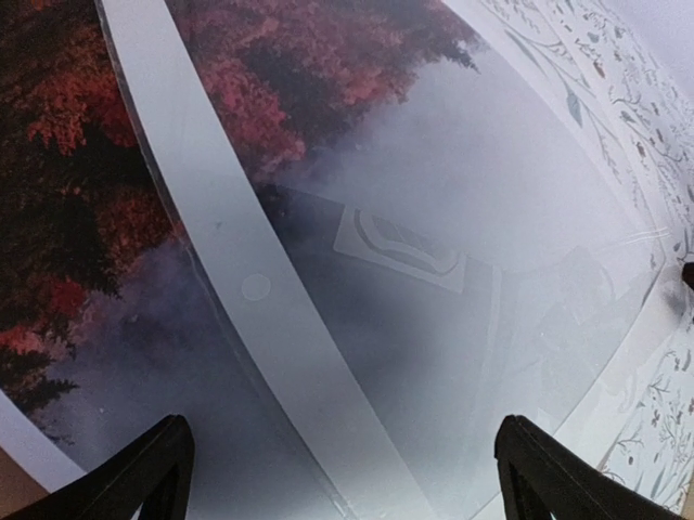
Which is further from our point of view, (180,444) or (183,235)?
(183,235)

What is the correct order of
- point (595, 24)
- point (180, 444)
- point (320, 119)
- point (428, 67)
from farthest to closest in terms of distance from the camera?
point (595, 24) > point (428, 67) > point (320, 119) > point (180, 444)

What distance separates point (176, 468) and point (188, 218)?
2.94 inches

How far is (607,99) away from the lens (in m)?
0.22

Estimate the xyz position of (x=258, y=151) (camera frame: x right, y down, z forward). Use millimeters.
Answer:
(-29, -35, 120)

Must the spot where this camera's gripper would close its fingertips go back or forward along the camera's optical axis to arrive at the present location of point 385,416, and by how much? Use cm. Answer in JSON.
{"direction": "forward", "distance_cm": 2.5}

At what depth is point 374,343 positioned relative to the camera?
122 mm

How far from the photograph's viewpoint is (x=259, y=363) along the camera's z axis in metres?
0.11

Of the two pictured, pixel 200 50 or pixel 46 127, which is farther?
pixel 200 50

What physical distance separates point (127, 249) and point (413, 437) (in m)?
0.12

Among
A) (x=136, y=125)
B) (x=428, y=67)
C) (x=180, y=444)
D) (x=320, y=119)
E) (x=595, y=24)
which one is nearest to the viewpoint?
(x=180, y=444)

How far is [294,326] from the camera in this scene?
0.375 ft

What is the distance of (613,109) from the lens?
219mm

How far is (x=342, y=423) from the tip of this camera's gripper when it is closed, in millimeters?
20

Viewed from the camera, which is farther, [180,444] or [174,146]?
[174,146]

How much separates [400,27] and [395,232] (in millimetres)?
104

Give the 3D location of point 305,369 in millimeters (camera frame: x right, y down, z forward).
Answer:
(-12, 36, 113)

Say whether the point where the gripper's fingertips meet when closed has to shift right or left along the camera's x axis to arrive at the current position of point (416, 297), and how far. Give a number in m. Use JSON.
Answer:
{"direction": "right", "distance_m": 0.026}

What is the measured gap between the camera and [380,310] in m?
0.12

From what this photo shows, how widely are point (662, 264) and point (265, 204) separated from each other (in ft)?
0.92

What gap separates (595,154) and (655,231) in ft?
0.29

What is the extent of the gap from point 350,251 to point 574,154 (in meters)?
0.16

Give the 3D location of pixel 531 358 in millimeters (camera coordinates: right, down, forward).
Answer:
(83, 46, 145)

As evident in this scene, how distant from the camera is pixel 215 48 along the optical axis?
121 millimetres

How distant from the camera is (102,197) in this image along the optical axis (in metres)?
0.10

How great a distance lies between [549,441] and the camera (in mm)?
73

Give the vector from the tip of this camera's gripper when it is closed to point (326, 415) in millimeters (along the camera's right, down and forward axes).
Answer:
(-6, 0, 19)
